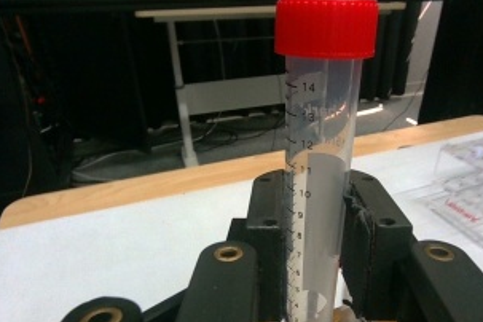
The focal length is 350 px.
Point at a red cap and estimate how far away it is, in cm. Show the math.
Location: (325, 24)
Edge pixels: (276, 27), (375, 27)
Span in the image = 375 - 276 = 99 px
True span ≈ 1.9 cm
Distance = focal length · true span / span in the image = 350 · 1.9 / 99 = 6.7 cm
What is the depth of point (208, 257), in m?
0.07
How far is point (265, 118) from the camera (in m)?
2.29
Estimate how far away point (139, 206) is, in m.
0.38
